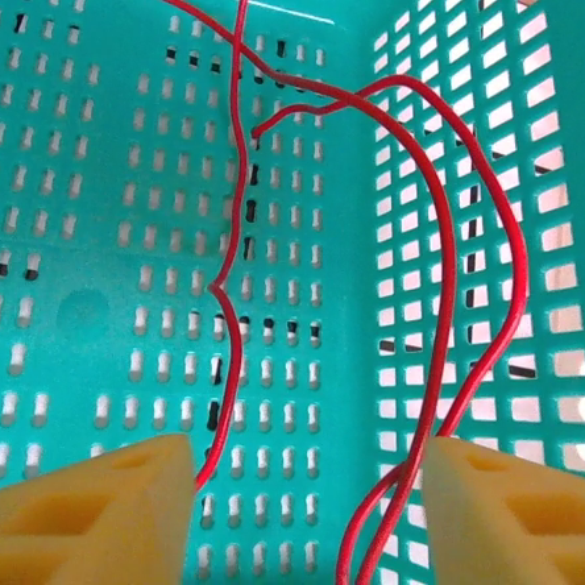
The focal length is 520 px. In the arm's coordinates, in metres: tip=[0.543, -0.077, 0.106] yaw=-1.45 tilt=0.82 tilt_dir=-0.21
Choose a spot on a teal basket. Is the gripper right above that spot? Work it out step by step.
Teal basket: pixel (57, 150)
Going straight down, the gripper lands at: (220, 448)
Error right in the image ≈ -0.061 m
Error up in the image ≈ 0.100 m
Image right, in the arm's axes = (cos(yaw), sin(yaw)) = (cos(-1.45), sin(-1.45)) = (0.121, -0.993)
Image up, in the arm's axes = (-sin(yaw), cos(yaw)) = (0.993, 0.121)
Move = error right × image right + error up × image up = -0.061 × (0.121, -0.993) + 0.100 × (0.993, 0.121) = (0.092, 0.073) m
New position = tip + move = (0.543, -0.077) + (0.092, 0.073) = (0.635, -0.004) m
Length of the move = √(0.092² + 0.073²) = 0.117 m
Lined up (within 0.02 m)? 0.117 ≥ 0.02, so no
